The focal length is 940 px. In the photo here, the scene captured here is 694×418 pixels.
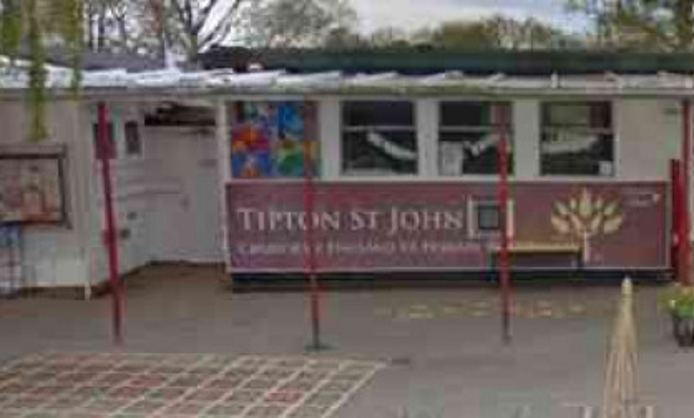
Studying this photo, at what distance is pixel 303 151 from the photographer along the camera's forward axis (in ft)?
42.7

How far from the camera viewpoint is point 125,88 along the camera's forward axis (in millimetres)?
9426

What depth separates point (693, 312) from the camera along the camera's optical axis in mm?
9002

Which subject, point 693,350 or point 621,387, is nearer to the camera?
point 621,387

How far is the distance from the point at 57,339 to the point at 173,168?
5356 mm

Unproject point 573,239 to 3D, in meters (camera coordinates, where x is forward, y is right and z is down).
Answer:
(12.63, 3.10, 0.42)

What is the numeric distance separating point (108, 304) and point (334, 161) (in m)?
3.51

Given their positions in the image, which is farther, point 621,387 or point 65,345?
point 65,345

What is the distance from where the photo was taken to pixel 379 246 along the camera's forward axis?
42.6 feet

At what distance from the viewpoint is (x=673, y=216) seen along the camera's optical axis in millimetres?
12380

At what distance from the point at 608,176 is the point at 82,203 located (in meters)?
7.05

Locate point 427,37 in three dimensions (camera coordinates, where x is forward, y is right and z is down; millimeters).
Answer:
(34476, 2981, -6154)

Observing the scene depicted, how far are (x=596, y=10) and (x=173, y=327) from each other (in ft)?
72.2

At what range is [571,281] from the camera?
1264 cm

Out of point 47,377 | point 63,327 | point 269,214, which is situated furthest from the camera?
point 269,214

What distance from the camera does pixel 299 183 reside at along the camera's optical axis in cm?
1307

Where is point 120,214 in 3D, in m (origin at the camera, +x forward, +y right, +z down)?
(13.85, -3.22, 0.11)

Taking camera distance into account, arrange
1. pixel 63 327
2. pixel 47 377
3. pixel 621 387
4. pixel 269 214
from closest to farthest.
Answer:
pixel 621 387 → pixel 47 377 → pixel 63 327 → pixel 269 214

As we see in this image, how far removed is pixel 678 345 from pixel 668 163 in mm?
3978

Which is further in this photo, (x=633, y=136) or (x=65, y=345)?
(x=633, y=136)

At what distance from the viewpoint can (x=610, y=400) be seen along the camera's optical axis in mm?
4461

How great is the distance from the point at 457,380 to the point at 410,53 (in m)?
6.44

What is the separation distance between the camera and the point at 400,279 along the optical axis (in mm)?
12984
